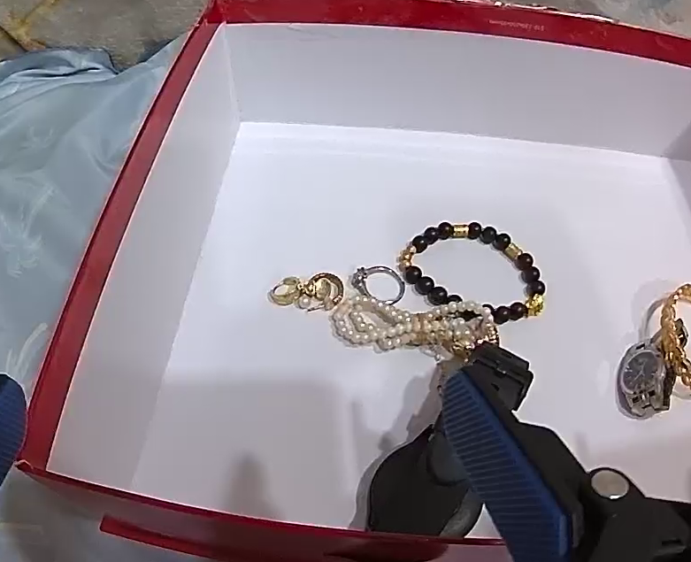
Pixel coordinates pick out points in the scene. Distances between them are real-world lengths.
1. Kindly provide the distance between the spot at 389,19 and the spot at 95,353. Answer in a sentence.
The spot at 389,19 and the spot at 95,353 are 21.2 centimetres apart.
2. Who is nearer to the camera, the spot at 95,353 or the spot at 111,24? Answer in a sentence.
Between the spot at 111,24 and the spot at 95,353, the nearer to the camera turns out to be the spot at 95,353.
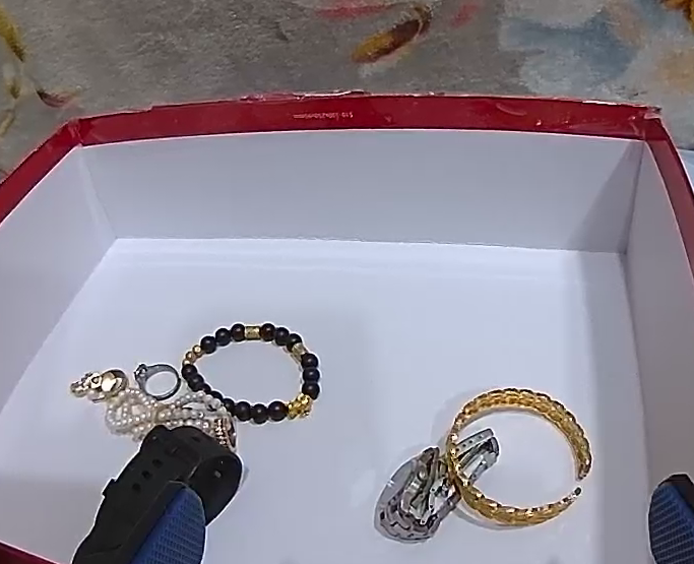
3. Kindly provide the distance between the spot at 295,542 and the spot at 565,39. Answer in a sentence.
The spot at 295,542 and the spot at 565,39 are 32.0 centimetres apart.
4. Who is nearer to the camera, the spot at 245,116 or the spot at 295,542? Answer in a sentence.
Between the spot at 295,542 and the spot at 245,116, the nearer to the camera turns out to be the spot at 295,542.
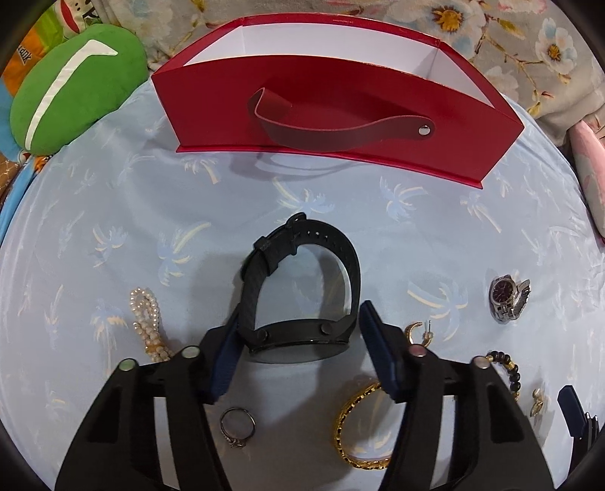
5. Kindly provide the distance between the spot at 445,200 and the spot at 249,225. Answer in a sentence.
The spot at 445,200 and the spot at 249,225 are 16.8 centimetres apart.
6. Who is nearer to the camera, the spot at 138,131 or the spot at 156,79? Answer in a sentence.
Between the spot at 156,79 and the spot at 138,131, the nearer to the camera turns out to be the spot at 156,79.
